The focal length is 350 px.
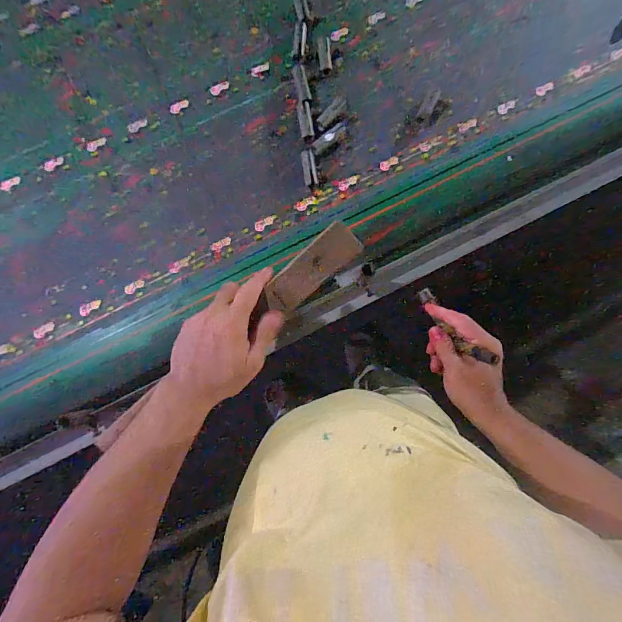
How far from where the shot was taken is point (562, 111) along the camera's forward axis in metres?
0.590

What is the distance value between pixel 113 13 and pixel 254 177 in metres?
0.399

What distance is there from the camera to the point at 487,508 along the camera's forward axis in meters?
0.264

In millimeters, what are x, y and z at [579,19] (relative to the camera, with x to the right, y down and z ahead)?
(456, -494, 601)

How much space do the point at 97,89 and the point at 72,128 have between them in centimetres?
8.0

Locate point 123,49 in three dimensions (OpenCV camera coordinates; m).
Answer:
(-0.322, -0.448, 0.618)

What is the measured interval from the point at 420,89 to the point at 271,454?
0.621 metres

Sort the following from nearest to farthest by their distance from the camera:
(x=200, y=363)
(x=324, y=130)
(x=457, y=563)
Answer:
(x=457, y=563) < (x=200, y=363) < (x=324, y=130)

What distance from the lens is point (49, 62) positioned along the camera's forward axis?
0.623 metres

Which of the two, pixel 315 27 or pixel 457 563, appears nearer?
pixel 457 563

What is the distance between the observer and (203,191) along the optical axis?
1.881 feet

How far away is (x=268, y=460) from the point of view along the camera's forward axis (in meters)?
0.371

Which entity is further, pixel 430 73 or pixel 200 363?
pixel 430 73

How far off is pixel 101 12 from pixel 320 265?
59.4 cm

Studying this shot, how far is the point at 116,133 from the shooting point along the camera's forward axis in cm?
59.6

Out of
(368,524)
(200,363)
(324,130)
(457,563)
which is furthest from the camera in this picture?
(324,130)

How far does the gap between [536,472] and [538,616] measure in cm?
22.4

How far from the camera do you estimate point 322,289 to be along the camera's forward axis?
0.557 metres

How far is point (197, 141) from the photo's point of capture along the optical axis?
593 mm

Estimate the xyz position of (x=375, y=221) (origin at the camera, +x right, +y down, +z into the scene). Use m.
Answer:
(0.104, -0.144, 0.568)

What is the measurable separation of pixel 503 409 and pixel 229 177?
0.521m

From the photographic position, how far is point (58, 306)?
54.7 centimetres

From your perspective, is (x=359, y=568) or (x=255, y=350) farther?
(x=255, y=350)
